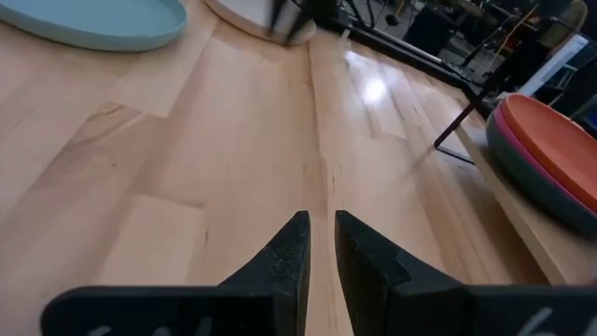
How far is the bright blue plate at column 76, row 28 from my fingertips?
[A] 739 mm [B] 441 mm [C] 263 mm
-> [C] 263 mm
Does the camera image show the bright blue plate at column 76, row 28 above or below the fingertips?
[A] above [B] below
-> [A] above
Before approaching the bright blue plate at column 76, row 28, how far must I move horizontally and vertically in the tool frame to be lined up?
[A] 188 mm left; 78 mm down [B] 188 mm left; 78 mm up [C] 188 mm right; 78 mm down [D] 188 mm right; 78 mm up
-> [B] 188 mm left; 78 mm up
